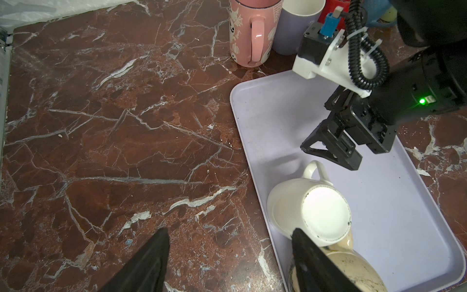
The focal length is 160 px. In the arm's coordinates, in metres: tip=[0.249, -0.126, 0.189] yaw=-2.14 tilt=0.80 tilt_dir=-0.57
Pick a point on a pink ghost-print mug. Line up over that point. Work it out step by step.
Pink ghost-print mug: at (252, 22)
Going straight down, the gripper lands at: (230, 218)
Error right in the picture ≈ 0.032 m
Error up in the picture ≈ 0.256 m
Picture right, in the arm's axes = (cos(yaw), sin(yaw)) = (cos(-2.14), sin(-2.14)) = (-0.539, -0.842)
Picture up, in the arm's axes = (-sin(yaw), cos(yaw)) = (0.842, -0.539)
Move = error right × picture right + error up × picture up = 0.032 × (-0.539, -0.842) + 0.256 × (0.842, -0.539) = (0.198, -0.165) m
Goal = tip + move = (0.249, -0.126) + (0.198, -0.165) = (0.447, -0.291) m
Length of the move = √(0.198² + (-0.165)²) = 0.258 m
Lined up before the move (within 0.02 m)? 0.258 ≥ 0.02, so no
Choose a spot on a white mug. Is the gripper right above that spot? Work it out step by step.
White mug: at (307, 205)
Going straight down, the gripper lands at: (230, 218)
Error right in the picture ≈ 0.080 m
Error up in the picture ≈ 0.018 m
Picture right, in the arm's axes = (cos(yaw), sin(yaw)) = (cos(-2.14), sin(-2.14)) = (-0.539, -0.842)
Picture up, in the arm's axes = (-sin(yaw), cos(yaw)) = (0.842, -0.539)
Move = error right × picture right + error up × picture up = 0.080 × (-0.539, -0.842) + 0.018 × (0.842, -0.539) = (-0.028, -0.077) m
Goal = tip + move = (0.249, -0.126) + (-0.028, -0.077) = (0.221, -0.203) m
Length of the move = √((-0.028)² + (-0.077)²) = 0.082 m
Lined up (within 0.02 m)? 0.082 ≥ 0.02, so no
